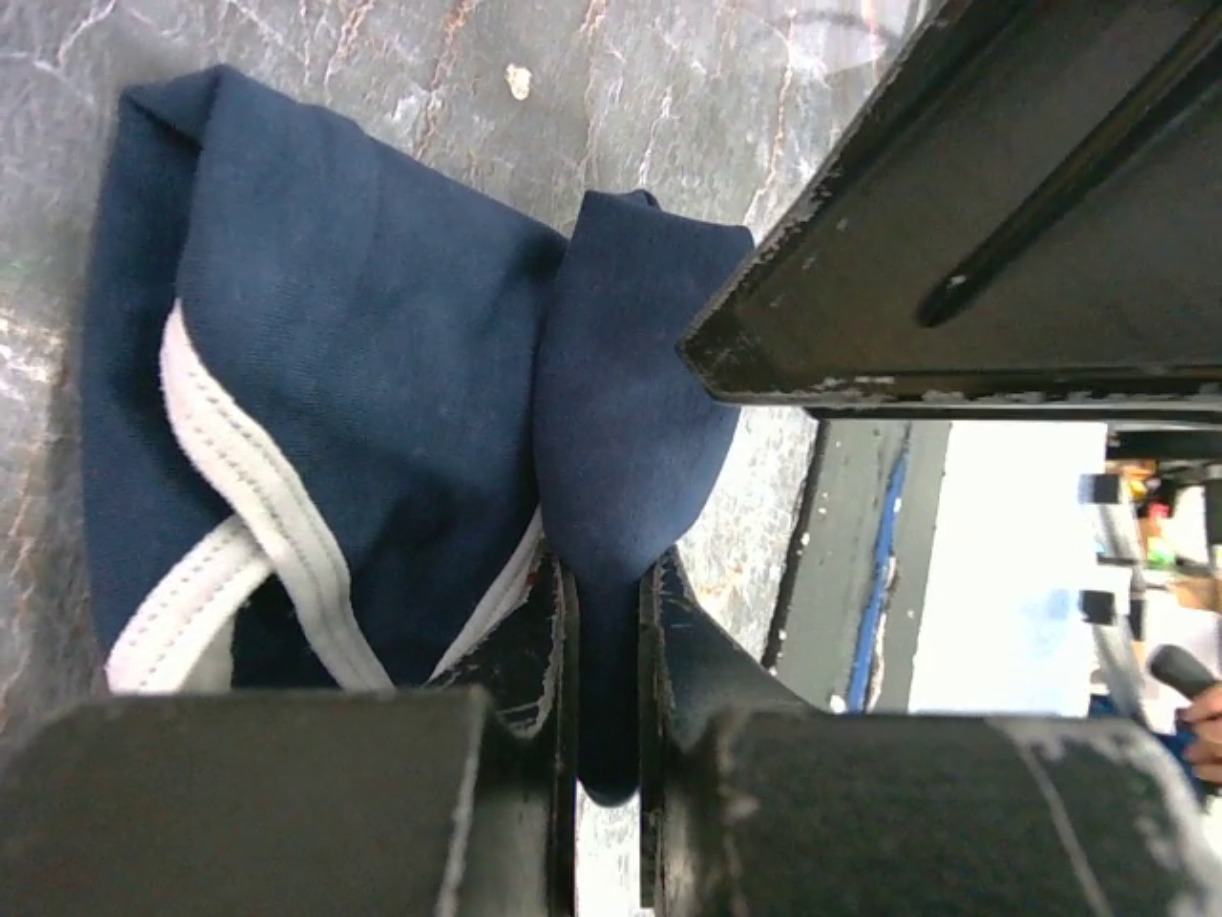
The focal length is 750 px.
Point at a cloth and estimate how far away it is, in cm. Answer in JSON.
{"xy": [350, 362], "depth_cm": 10.4}
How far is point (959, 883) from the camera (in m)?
0.030
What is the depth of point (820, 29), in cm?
25.5
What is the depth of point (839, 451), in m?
0.263
